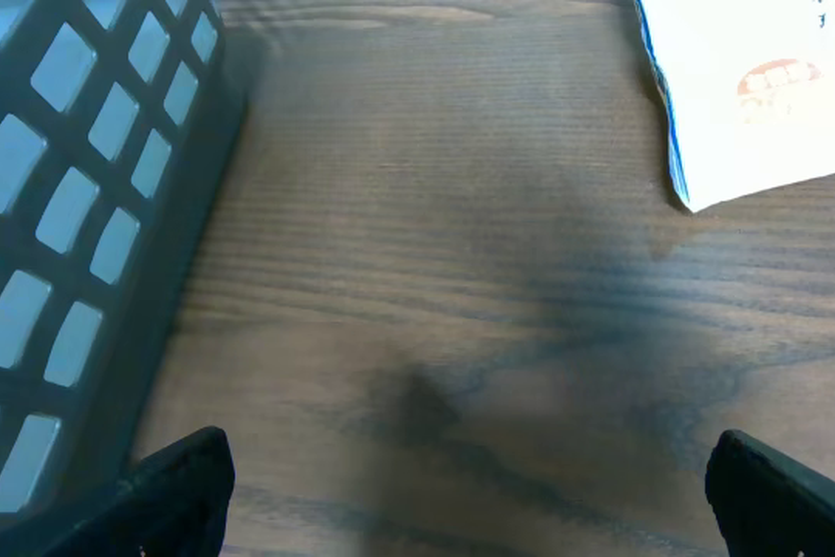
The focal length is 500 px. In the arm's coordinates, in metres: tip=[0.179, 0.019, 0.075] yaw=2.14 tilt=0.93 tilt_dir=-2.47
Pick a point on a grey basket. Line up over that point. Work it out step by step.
Grey basket: at (107, 102)
Going straight down, the gripper lands at: (495, 491)
Gap right in the picture ≈ -0.118 m
Gap up in the picture ≈ 0.110 m
Picture right, in the arm's axes = (cos(yaw), sin(yaw)) = (cos(2.14), sin(2.14)) = (-0.539, 0.842)
Picture up, in the arm's axes = (-sin(yaw), cos(yaw)) = (-0.842, -0.539)
Move = gap right × picture right + gap up × picture up = -0.118 × (-0.539, 0.842) + 0.110 × (-0.842, -0.539) = (-0.029, -0.159) m
Target = tip + move = (0.179, 0.019) + (-0.029, -0.159) = (0.150, -0.140) m
Distance to move = √((-0.029)² + (-0.159)²) = 0.162 m
Lined up already (within 0.02 m)? 0.162 ≥ 0.02, so no
